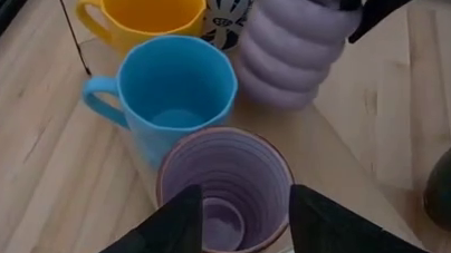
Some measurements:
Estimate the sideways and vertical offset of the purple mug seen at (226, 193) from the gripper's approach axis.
left: 0.5 centimeters, down: 8.9 centimeters
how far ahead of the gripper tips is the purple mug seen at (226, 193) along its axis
17.5 centimeters
